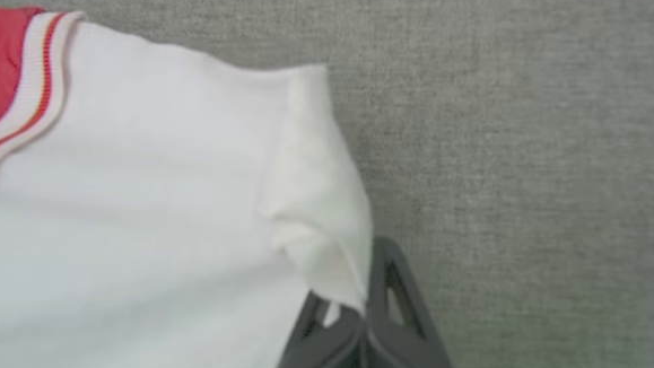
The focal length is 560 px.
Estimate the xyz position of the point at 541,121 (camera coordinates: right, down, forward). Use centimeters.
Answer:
(5.3, -1.5, 13.4)

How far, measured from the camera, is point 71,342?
0.434 feet

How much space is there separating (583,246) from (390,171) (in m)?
0.05

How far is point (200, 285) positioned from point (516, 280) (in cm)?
7.3

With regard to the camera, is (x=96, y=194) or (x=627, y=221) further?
(x=96, y=194)

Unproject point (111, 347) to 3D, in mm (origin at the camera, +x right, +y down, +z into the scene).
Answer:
(-51, 39, 130)

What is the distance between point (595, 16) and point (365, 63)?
0.06 m

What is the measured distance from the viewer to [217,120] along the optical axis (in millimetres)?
140

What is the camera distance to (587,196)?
127 millimetres

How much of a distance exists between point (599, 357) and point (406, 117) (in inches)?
2.85

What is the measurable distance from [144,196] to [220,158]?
0.86 inches

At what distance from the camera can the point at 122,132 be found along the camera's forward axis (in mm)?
148

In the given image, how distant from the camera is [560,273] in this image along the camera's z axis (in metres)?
0.12

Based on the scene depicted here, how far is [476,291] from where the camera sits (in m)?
0.12

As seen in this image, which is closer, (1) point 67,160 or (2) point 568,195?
(2) point 568,195

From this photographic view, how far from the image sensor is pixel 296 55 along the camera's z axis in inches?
5.99

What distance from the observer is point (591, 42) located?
0.14 meters

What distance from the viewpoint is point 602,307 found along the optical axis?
0.12 m

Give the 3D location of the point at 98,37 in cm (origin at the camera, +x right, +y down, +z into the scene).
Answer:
(-6.4, -4.1, 16.1)

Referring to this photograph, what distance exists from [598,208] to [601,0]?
0.184 ft
